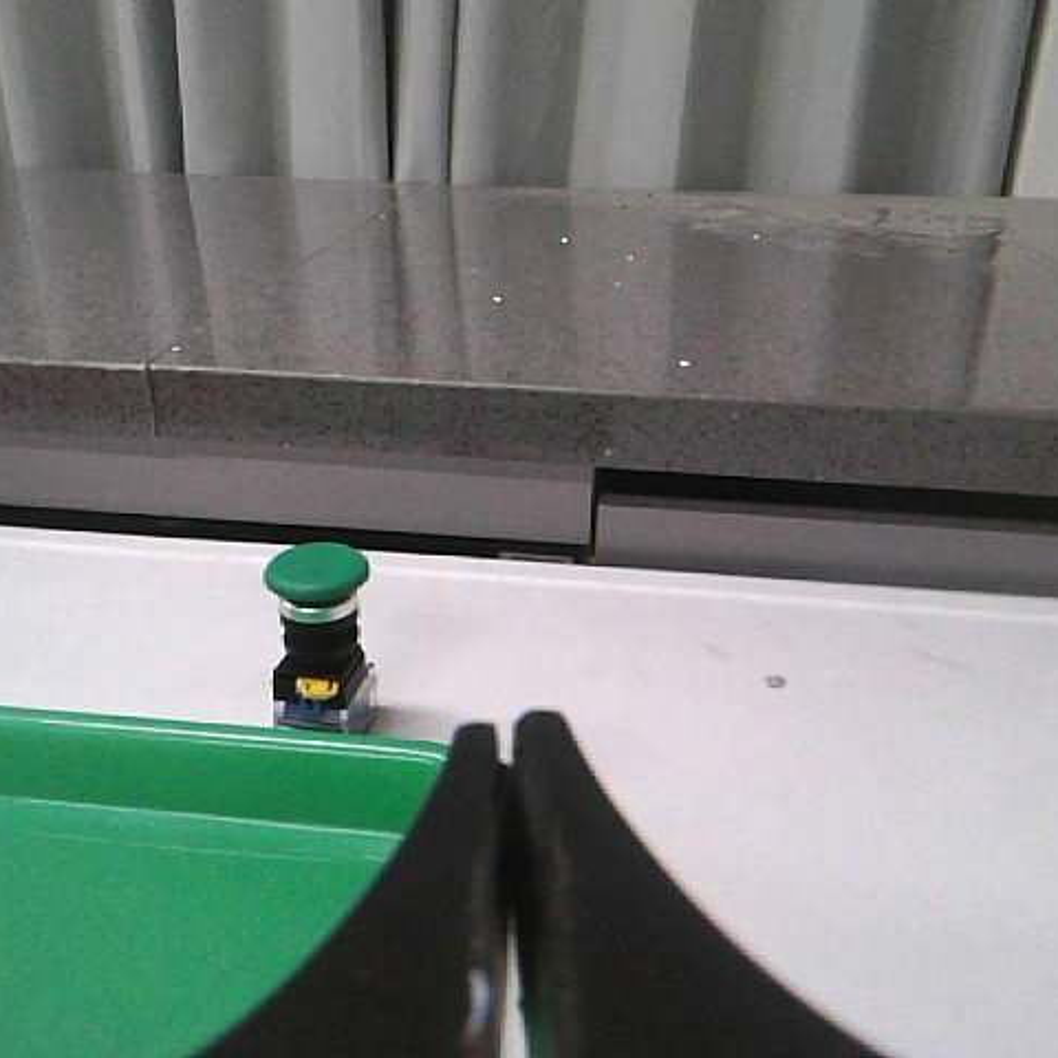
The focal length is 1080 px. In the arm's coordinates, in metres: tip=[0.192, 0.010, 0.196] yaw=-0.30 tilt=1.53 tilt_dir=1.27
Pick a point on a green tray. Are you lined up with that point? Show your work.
Green tray: at (34, 882)
Going straight down, the gripper lands: below the picture
Gap right in the picture ≈ -0.153 m
Gap up in the picture ≈ 0.185 m
Picture right, in the arm's axes = (cos(yaw), sin(yaw)) = (cos(-0.30), sin(-0.30)) = (0.955, -0.296)
Picture up, in the arm's axes = (-sin(yaw), cos(yaw)) = (0.296, 0.955)
Move = gap right × picture right + gap up × picture up = -0.153 × (0.955, -0.296) + 0.185 × (0.296, 0.955) = (-0.091, 0.222) m
Target = tip + move = (0.192, 0.010) + (-0.091, 0.222) = (0.101, 0.232) m
Distance to move = √((-0.091)² + 0.222²) = 0.240 m
Lined up (within 0.02 m)? 0.240 ≥ 0.02, so no
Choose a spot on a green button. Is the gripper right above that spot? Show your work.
Green button: at (314, 574)
Going straight down, the gripper lands: below the picture
Gap right in the picture ≈ -0.070 m
Gap up in the picture ≈ 0.257 m
Picture right, in the arm's axes = (cos(yaw), sin(yaw)) = (cos(-0.30), sin(-0.30)) = (0.955, -0.296)
Picture up, in the arm's axes = (-sin(yaw), cos(yaw)) = (0.296, 0.955)
Move = gap right × picture right + gap up × picture up = -0.070 × (0.955, -0.296) + 0.257 × (0.296, 0.955) = (0.009, 0.266) m
Target = tip + move = (0.192, 0.010) + (0.009, 0.266) = (0.201, 0.276) m
Distance to move = √(0.009² + 0.266²) = 0.266 m
Lined up (within 0.02 m)? 0.266 ≥ 0.02, so no
